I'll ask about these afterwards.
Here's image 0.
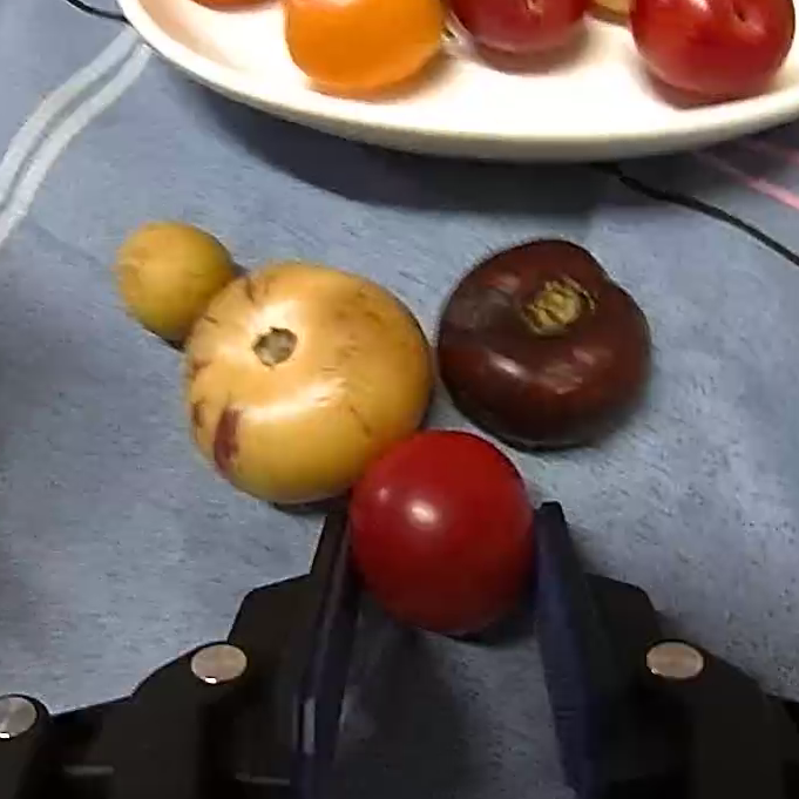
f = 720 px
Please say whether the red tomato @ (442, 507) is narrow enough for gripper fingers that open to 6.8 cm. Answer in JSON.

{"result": true}

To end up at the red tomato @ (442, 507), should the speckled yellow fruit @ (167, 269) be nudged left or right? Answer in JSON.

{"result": "right"}

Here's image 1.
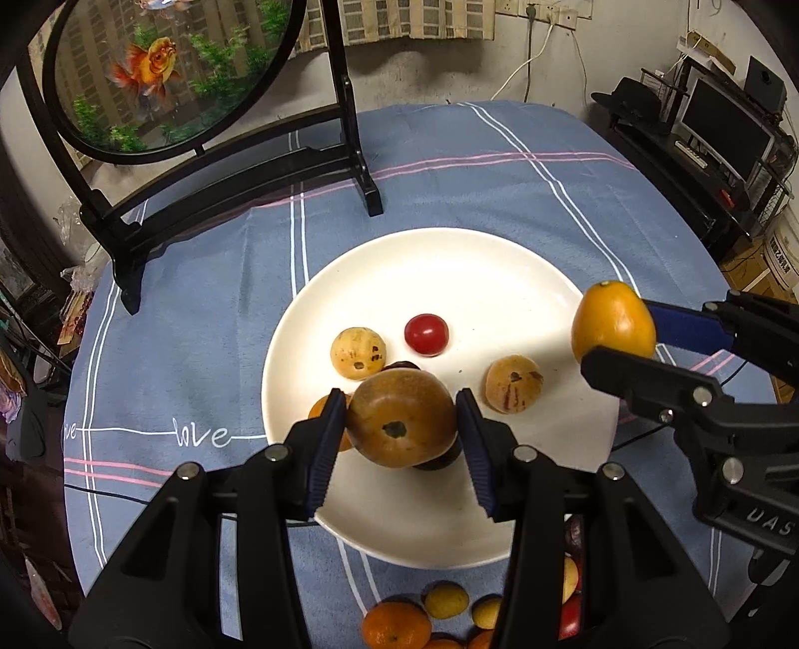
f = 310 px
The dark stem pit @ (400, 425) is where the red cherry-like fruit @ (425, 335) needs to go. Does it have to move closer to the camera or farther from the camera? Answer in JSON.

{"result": "closer"}

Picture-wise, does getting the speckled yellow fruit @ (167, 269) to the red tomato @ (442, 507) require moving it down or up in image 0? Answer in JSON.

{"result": "down"}

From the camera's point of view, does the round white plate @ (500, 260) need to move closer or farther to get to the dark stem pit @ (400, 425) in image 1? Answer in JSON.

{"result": "closer"}

